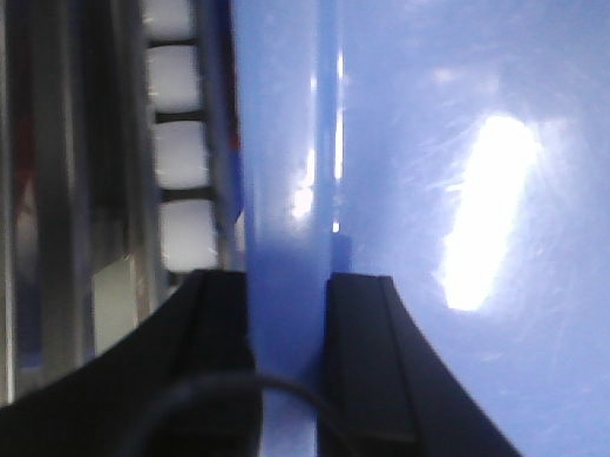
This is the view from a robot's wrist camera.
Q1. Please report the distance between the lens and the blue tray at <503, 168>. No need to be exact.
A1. ~17 cm.

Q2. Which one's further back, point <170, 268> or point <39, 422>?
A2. Point <170, 268>.

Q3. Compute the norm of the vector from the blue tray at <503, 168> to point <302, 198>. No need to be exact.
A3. ~9 cm.

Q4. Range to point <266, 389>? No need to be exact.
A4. ~10 cm.

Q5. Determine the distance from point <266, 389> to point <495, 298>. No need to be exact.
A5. ~10 cm.

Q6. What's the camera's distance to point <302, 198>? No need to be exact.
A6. ~10 cm.

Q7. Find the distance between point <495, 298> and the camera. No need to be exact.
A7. ~18 cm.

